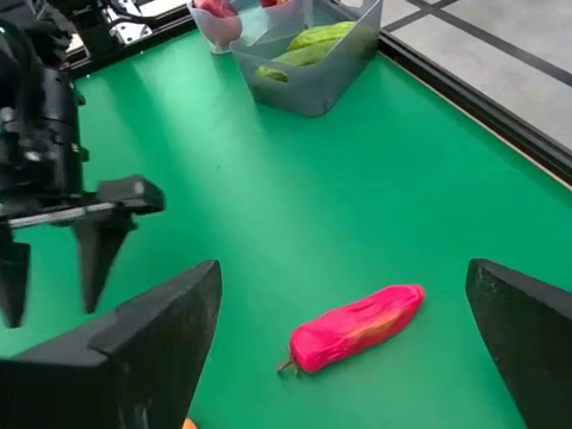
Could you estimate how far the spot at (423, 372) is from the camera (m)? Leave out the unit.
0.306
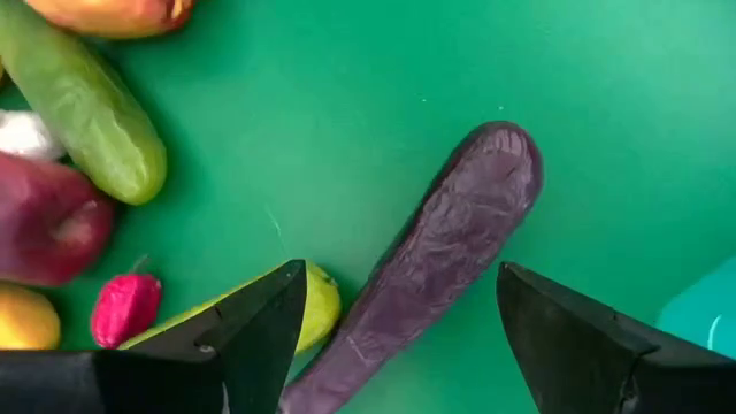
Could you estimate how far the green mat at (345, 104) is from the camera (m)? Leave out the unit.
0.200
